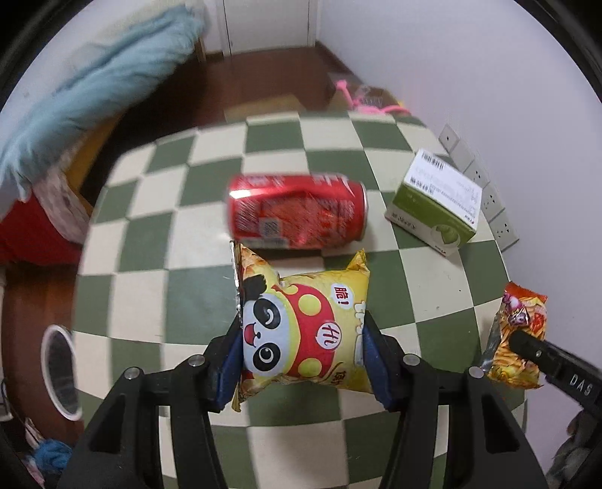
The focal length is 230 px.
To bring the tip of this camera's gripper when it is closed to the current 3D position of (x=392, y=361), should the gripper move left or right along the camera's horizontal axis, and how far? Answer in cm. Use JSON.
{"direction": "right", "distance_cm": 3.4}

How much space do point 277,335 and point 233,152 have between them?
0.896 feet

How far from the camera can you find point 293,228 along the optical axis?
18.5cm

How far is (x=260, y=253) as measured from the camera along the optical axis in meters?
0.223

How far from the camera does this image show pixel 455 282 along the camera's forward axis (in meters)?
0.215

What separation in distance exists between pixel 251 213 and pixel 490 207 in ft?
2.151

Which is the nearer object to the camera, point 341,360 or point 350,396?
point 341,360

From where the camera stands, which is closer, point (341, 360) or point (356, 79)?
point (341, 360)

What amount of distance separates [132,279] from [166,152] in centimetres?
20.9

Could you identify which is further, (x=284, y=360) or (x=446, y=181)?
(x=446, y=181)

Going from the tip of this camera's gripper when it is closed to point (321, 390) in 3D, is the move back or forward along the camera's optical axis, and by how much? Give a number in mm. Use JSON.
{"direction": "forward", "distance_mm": 43}

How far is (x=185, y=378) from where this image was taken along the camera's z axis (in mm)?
63

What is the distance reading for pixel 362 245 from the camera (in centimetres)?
23.1

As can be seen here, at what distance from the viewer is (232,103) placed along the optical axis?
1086 mm

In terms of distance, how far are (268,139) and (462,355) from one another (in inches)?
14.24

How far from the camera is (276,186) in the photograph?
174 millimetres

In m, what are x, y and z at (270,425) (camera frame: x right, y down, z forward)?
(-0.028, 0.147, 0.159)

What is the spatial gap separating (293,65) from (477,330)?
1992mm

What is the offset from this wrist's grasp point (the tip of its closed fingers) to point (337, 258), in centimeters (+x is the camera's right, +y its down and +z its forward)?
(3.4, -3.2, 9.4)

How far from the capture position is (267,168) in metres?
0.272

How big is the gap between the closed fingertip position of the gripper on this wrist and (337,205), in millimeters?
92

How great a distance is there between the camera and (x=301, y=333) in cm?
9.5

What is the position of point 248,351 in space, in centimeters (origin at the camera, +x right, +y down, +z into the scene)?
(-2.4, 4.2, 9.2)

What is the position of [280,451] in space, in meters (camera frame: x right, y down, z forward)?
(-0.019, 0.171, 0.148)

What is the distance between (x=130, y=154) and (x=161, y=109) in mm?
1306

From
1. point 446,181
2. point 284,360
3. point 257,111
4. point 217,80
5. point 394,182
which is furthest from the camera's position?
point 217,80

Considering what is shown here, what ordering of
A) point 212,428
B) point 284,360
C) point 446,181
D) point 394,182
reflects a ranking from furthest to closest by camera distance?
point 394,182 → point 446,181 → point 212,428 → point 284,360
